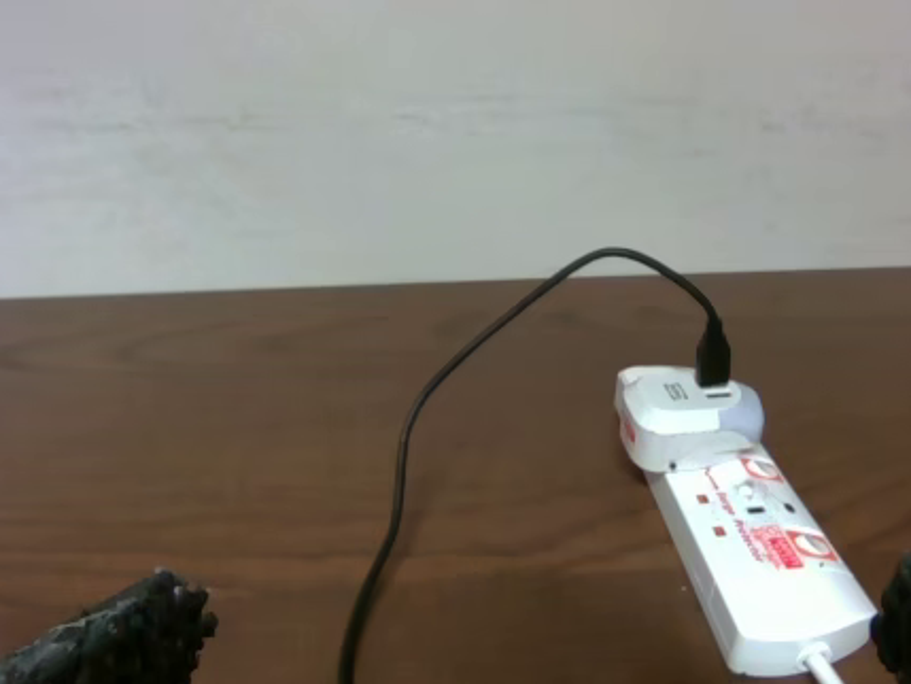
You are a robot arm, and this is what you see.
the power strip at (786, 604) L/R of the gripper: Right.
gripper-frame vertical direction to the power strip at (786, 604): Down.
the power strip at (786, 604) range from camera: 27.8 centimeters.
